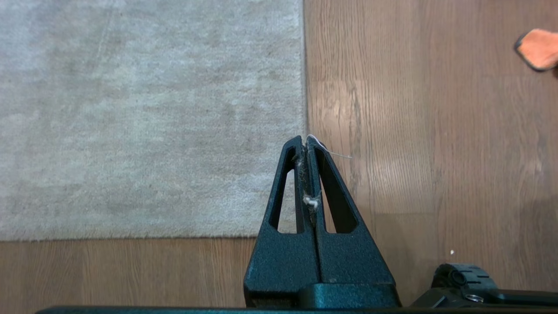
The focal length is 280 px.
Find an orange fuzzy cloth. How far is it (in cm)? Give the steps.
Position in the image: (537, 42)
Endpoints: (536, 29), (536, 70)
Size in pixels = 70 - 29 = 41 px
Physical size ≈ 9.3 cm
Depth = focal length * physical size / size in pixels = 280 * 9.3 / 41 = 63.5 cm
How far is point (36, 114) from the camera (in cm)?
64.1
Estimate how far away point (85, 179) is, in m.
0.629
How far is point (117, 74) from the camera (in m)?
0.645
